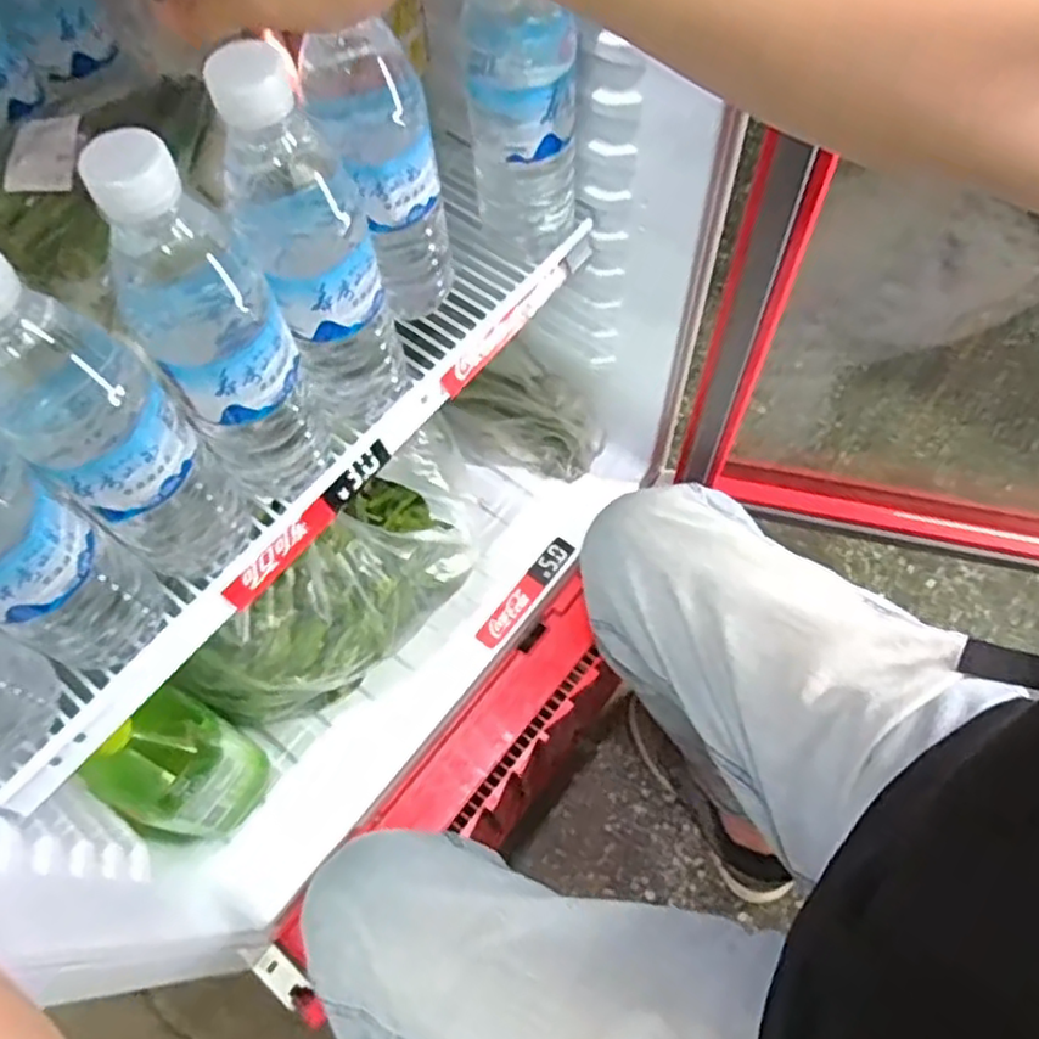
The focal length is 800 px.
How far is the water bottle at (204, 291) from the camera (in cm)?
38.8
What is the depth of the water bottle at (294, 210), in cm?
40.6
